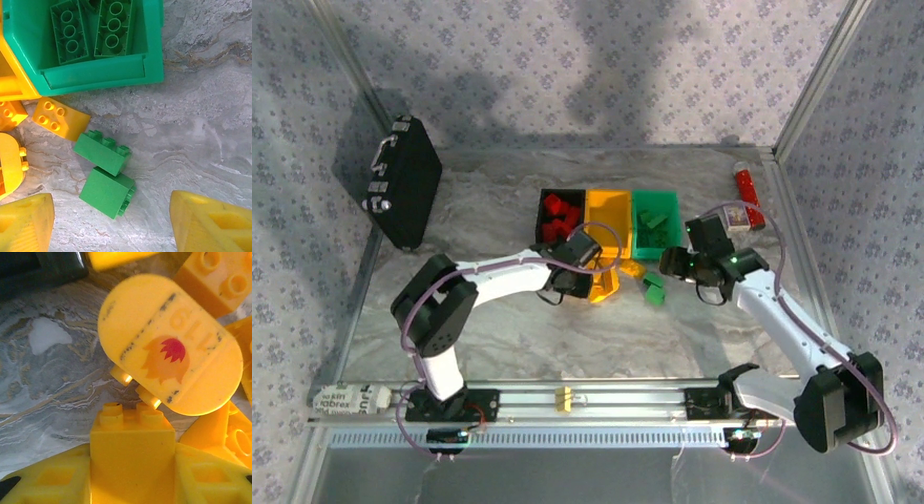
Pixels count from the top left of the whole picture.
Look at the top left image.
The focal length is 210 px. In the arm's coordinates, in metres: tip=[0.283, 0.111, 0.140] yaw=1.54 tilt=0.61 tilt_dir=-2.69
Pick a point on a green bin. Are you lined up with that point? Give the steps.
Green bin: pixel (98, 77)
Going straight down, the gripper lands at: (150, 167)
Error right in the image ≈ -0.037 m
Error up in the image ≈ 0.083 m
Image right, in the arm's axes = (cos(yaw), sin(yaw)) = (cos(1.54), sin(1.54)) = (0.031, 1.000)
Image up, in the arm's axes = (-sin(yaw), cos(yaw)) = (-1.000, 0.031)
Move = error right × image right + error up × image up = -0.037 × (0.031, 1.000) + 0.083 × (-1.000, 0.031) = (-0.084, -0.034) m
Goal = tip + move = (0.283, 0.111) + (-0.084, -0.034) = (0.199, 0.077) m
Length of the move = √((-0.084)² + (-0.034)²) = 0.091 m
Lined up (within 0.02 m)? 0.091 ≥ 0.02, so no
